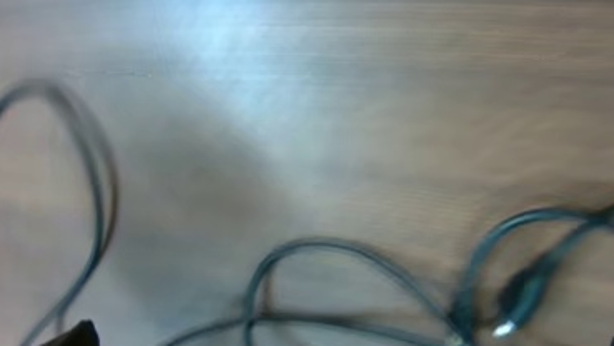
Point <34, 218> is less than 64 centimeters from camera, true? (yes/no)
Yes.

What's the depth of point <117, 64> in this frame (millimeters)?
389 millimeters.

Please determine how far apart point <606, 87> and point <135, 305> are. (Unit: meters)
0.348 meters.

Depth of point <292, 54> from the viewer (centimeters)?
32.6 centimeters.

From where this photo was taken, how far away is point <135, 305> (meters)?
0.416 meters.

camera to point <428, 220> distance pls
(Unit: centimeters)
30.3 centimeters.

